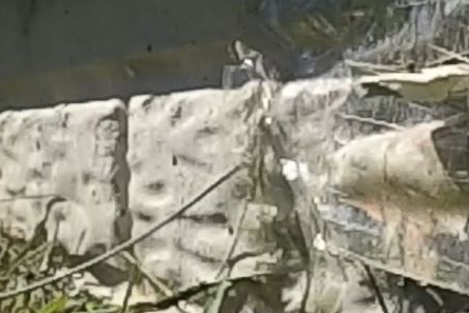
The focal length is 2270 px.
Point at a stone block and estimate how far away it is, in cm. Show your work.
Location: (187, 170)
Opposite edges: (184, 92), (216, 275)
Apparent size = √((216 - 184)² + (275 - 92)²) = 186 px
True size ≈ 9.3 cm
Distance = focal length · true size / apparent size = 2270 · 9.3 / 186 = 113.5 cm
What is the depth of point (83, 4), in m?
1.271
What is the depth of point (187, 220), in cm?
115.3
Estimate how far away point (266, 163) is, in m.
1.038
